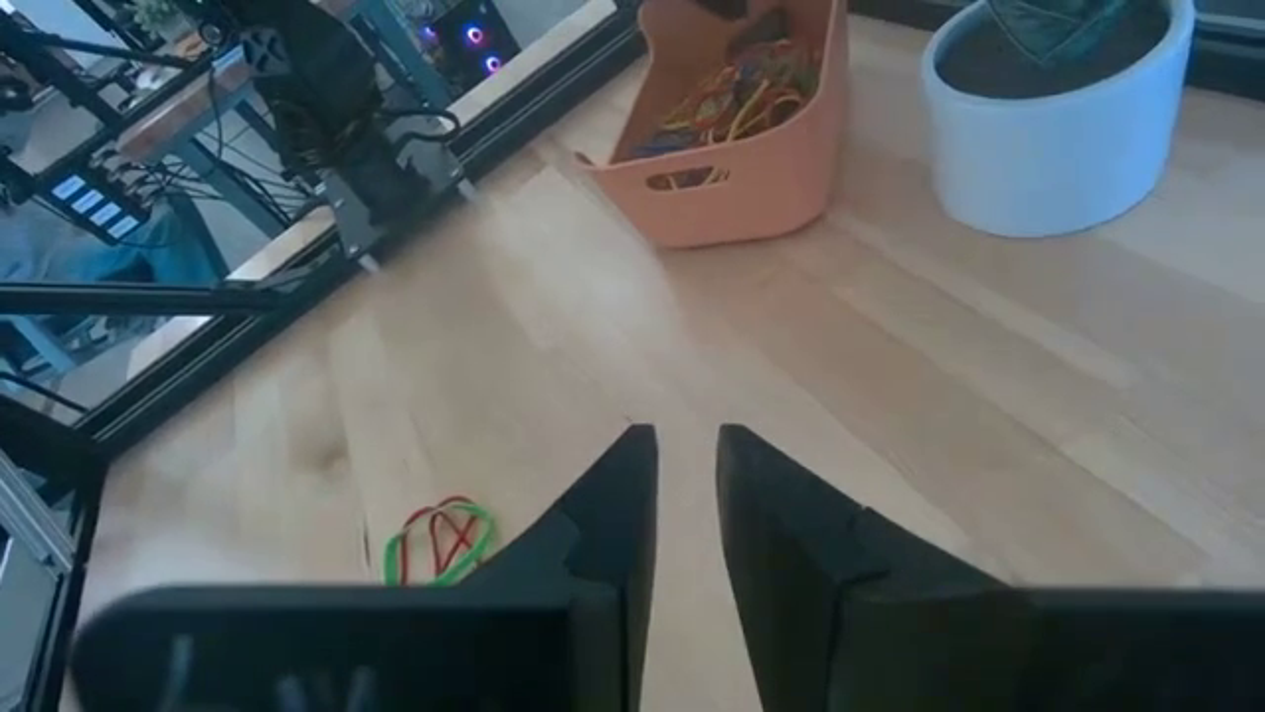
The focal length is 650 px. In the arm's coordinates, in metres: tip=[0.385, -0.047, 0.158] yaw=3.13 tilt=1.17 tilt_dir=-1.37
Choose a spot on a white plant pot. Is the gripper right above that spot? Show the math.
White plant pot: at (1048, 161)
Where the gripper would land: (878, 709)
Error right in the image ~ 0.124 m
Error up in the image ~ 0.175 m
Image right, in the arm's axes = (cos(yaw), sin(yaw)) = (cos(3.13), sin(3.13)) = (-1.000, 0.012)
Image up, in the arm's axes = (-sin(yaw), cos(yaw)) = (-0.012, -1.000)
Move = error right * image right + error up * image up = 0.124 * (-1.000, 0.012) + 0.175 * (-0.012, -1.000) = (-0.126, -0.174) m
Target = tip + move = (0.385, -0.047) + (-0.126, -0.174) = (0.259, -0.221) m
Length of the move = sqrt((-0.126)**2 + (-0.174)**2) = 0.215 m
Lined up (within 0.02 m)? 0.215 >= 0.02, so no
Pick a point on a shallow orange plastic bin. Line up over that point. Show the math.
Shallow orange plastic bin: at (771, 196)
Where the gripper would land: (878, 709)
Error right in the image ~ 0.013 m, after correcting for the viewing angle (in raw pixels, the point is left of the landing spot)
Error up in the image ~ 0.235 m
Image right, in the arm's axes = (cos(yaw), sin(yaw)) = (cos(3.13), sin(3.13)) = (-1.000, 0.012)
Image up, in the arm's axes = (-sin(yaw), cos(yaw)) = (-0.012, -1.000)
Move = error right * image right + error up * image up = 0.013 * (-1.000, 0.012) + 0.235 * (-0.012, -1.000) = (-0.016, -0.235) m
Target = tip + move = (0.385, -0.047) + (-0.016, -0.235) = (0.369, -0.282) m
Length of the move = sqrt((-0.016)**2 + (-0.235)**2) = 0.236 m
Lined up already (within 0.02 m)? 0.236 >= 0.02, so no
